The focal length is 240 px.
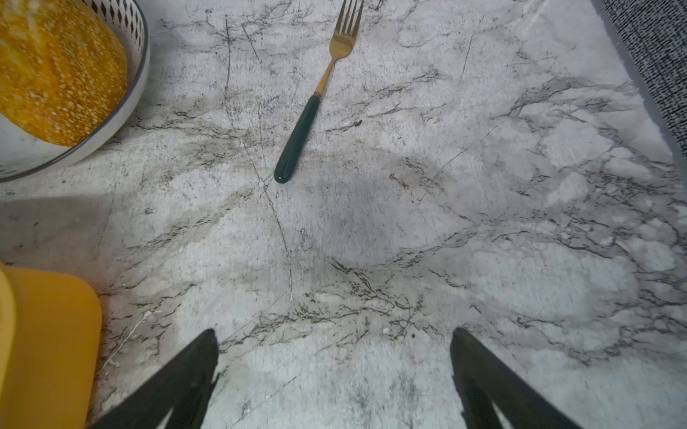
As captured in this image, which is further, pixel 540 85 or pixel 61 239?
pixel 540 85

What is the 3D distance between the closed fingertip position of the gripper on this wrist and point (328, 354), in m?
0.09

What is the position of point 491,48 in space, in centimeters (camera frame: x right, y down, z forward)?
(16.1, -15.4, 24.7)

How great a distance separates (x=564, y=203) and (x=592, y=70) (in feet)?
0.47

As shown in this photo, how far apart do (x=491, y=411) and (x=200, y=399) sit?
0.10 m

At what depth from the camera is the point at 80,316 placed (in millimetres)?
159

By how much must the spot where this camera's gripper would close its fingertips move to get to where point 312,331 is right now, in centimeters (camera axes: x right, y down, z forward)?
(-1.7, 3.4, 8.3)

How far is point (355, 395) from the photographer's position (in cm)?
16.6

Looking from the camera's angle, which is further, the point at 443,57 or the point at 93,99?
the point at 443,57

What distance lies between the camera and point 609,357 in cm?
16.8

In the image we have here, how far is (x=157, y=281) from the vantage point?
0.19 meters

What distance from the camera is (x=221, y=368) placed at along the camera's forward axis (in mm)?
173

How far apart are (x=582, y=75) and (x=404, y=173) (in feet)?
0.67

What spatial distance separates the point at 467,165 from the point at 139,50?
0.33 meters

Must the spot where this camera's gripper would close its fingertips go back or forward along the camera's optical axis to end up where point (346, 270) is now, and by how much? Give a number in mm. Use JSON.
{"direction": "forward", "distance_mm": 94}

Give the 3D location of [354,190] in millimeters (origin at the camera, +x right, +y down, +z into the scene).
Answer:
(16, -14, 208)

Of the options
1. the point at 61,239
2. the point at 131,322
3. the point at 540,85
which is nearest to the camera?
the point at 131,322

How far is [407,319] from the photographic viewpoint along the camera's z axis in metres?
0.18

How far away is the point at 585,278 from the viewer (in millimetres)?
182

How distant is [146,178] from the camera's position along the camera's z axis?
0.22 m

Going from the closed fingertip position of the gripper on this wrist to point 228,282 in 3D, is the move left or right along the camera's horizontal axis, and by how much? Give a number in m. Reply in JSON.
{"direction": "left", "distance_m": 0.085}

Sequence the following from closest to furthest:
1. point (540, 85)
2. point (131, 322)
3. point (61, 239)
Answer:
point (131, 322) < point (61, 239) < point (540, 85)

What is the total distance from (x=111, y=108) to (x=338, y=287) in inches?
9.30

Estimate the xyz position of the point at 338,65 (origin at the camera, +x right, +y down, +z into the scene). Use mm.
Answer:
(4, -136, 246)

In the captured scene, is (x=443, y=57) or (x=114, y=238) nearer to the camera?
(x=114, y=238)

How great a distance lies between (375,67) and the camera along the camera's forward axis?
245 millimetres

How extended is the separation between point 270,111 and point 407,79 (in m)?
0.14
